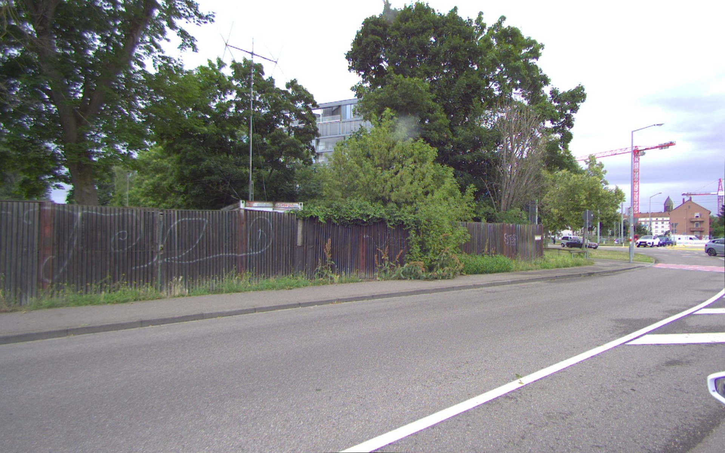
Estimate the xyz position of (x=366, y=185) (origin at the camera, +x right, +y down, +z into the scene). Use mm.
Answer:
(32, -1735, 15347)

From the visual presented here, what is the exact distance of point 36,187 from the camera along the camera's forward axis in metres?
18.5

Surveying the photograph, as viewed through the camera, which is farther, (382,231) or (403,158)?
(403,158)

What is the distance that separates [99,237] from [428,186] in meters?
11.9

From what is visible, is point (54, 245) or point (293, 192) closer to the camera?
point (54, 245)

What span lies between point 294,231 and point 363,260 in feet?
8.92

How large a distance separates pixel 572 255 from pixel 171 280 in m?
19.6

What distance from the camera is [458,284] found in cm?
1130

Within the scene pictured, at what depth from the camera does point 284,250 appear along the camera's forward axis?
35.0 feet

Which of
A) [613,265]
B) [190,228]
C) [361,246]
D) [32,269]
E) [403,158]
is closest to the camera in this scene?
[32,269]

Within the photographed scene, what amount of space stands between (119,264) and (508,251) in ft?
49.6

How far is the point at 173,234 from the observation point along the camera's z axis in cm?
891

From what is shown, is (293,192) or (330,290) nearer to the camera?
(330,290)

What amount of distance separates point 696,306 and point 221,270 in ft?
35.7

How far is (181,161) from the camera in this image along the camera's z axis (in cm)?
2676

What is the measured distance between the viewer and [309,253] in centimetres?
1118

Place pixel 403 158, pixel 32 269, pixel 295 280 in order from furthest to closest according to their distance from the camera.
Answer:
pixel 403 158 > pixel 295 280 > pixel 32 269

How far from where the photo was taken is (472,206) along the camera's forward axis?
1678 cm

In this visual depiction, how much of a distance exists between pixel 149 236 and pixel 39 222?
1946 mm

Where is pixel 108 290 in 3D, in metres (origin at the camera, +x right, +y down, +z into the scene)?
(-5.61, 1.27, 8.11)

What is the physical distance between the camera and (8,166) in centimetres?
1548

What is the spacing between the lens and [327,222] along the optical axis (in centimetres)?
1149

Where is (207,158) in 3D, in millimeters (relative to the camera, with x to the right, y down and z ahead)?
(-10757, -4647, 25332)
